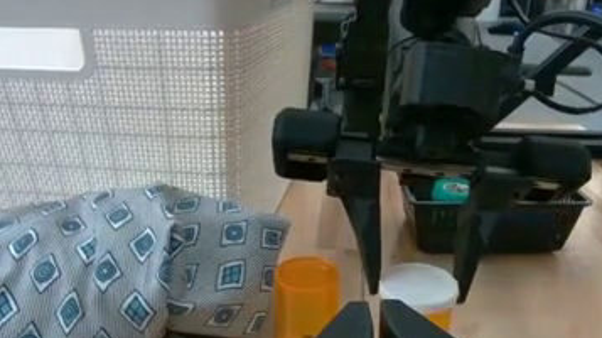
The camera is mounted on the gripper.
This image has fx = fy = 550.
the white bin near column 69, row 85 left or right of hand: left
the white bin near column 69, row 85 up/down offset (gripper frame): up: 19 millimeters
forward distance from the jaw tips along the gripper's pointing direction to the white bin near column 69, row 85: 282 millimeters
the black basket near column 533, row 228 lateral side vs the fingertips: right
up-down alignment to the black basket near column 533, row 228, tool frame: down: 114 millimeters
